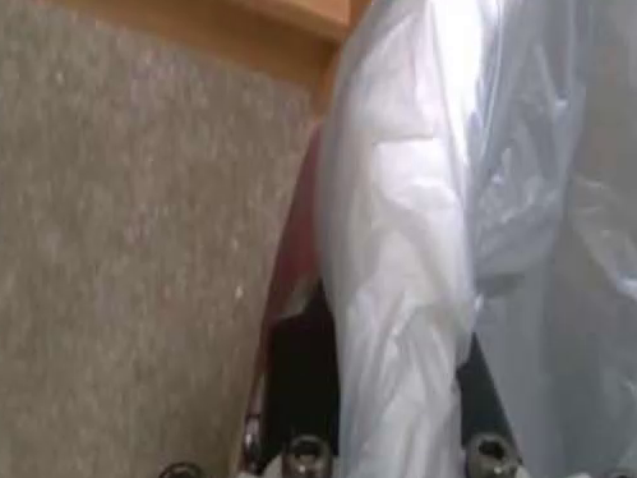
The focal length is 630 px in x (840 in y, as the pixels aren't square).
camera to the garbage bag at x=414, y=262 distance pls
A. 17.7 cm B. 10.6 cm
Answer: B.
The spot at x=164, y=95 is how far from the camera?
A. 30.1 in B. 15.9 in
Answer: B.
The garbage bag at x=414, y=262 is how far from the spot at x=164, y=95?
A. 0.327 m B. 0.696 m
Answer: A.
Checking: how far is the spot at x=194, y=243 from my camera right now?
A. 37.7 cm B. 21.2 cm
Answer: A.
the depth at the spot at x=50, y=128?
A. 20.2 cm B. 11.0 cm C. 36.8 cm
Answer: C.
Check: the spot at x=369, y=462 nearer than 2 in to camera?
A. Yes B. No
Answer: B.
